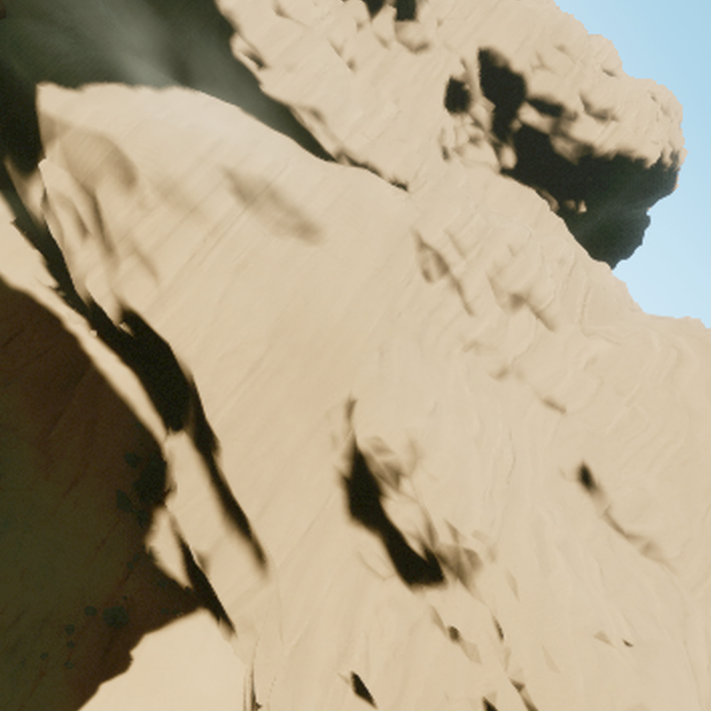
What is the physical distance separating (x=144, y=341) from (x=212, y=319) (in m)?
3.06

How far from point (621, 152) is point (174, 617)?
37.2 meters

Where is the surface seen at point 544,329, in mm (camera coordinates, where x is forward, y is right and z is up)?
(28524, 8177, 966)

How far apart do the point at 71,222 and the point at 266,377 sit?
9.98 meters

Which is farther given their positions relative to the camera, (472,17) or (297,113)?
(472,17)

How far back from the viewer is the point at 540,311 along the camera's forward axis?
94.6ft

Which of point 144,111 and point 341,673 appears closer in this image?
point 341,673

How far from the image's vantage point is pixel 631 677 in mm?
17765

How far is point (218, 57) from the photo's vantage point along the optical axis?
106ft

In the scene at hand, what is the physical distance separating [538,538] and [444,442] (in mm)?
4721

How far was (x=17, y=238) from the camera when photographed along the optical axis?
26.3 m

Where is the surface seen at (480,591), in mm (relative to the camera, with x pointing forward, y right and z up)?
(20388, 4087, -7768)

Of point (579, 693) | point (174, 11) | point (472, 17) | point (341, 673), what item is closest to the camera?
point (579, 693)

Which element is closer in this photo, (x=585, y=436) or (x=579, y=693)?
(x=579, y=693)

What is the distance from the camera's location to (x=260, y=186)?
84.9ft

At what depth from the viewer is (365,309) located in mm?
25692

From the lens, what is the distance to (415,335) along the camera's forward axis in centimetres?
2623

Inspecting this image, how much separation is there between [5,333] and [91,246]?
4.70 metres

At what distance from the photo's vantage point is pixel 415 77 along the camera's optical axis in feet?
116

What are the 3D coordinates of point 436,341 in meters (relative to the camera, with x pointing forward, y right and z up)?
(26.73, 3.27, 0.43)

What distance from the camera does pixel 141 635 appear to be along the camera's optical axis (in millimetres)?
19589

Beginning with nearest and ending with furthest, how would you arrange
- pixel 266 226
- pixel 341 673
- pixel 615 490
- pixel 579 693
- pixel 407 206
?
pixel 579 693, pixel 341 673, pixel 615 490, pixel 266 226, pixel 407 206

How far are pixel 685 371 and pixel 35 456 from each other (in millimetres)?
25545
